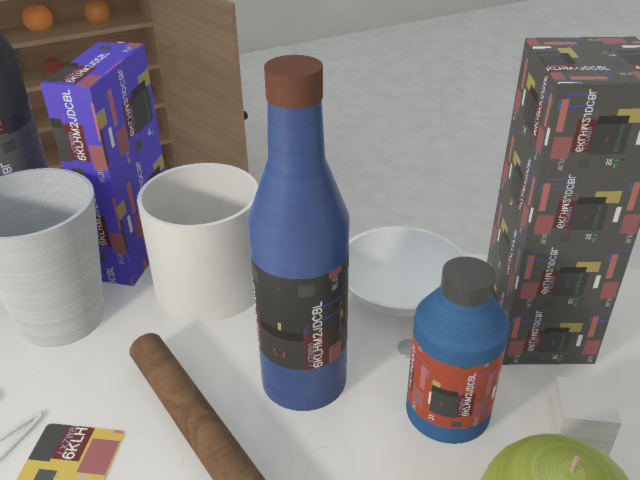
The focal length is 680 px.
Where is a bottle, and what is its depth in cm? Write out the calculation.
Position in the image: (299, 246)
Edges: (249, 233), (348, 233)
Span in pixels = 348 - 249 = 99 px
True span ~ 5.7 cm
Distance from the camera = focal length * true span / span in pixels = 680 * 5.7 / 99 = 39.2 cm
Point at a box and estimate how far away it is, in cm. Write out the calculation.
Position in the image: (109, 145)
Edges: (89, 48), (129, 285)
Span in pixels = sqrt((129 - 89)**2 + (285 - 48)**2) = 240 px
True span ~ 19.0 cm
Distance from the camera = focal length * true span / span in pixels = 680 * 19.0 / 240 = 53.8 cm
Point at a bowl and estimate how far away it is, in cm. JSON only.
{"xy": [397, 267], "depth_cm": 57.4}
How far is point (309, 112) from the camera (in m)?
0.347
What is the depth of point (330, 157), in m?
2.481
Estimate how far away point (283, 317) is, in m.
0.409
